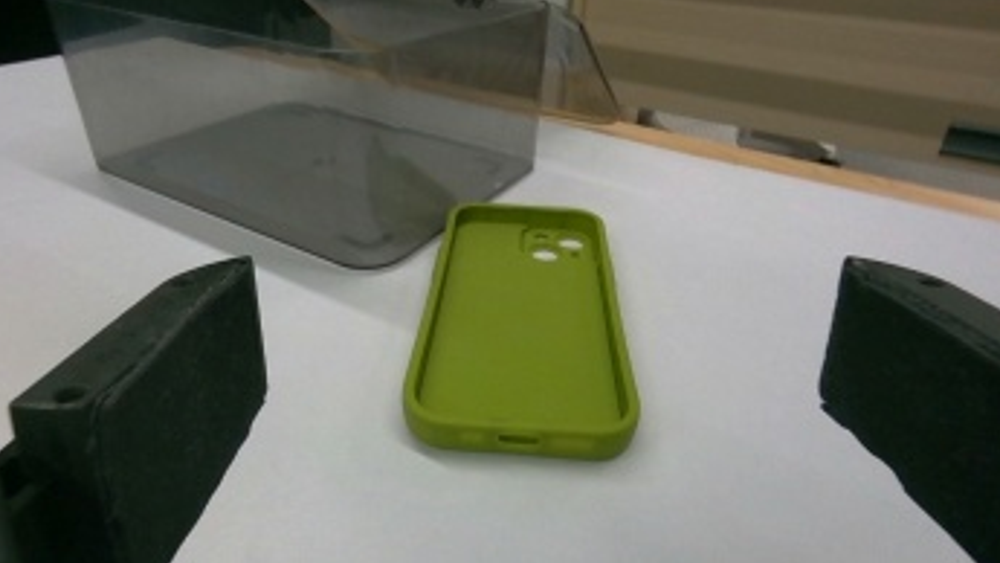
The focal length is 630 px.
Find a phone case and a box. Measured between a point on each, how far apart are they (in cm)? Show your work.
Phone case: pixel (520, 375), depth ≈ 22.5 cm
Box: pixel (305, 100), depth ≈ 25.1 cm
Offset in the image plane ≈ 13.4 cm
Depth offset = 25.1 - 22.5 = 2.6 cm
Total distance = √(offset in the image plane² + depth offset²) = √(13.4² + 2.6²) = 13.6 cm
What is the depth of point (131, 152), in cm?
34.0
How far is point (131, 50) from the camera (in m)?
0.300
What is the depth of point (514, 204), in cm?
35.0
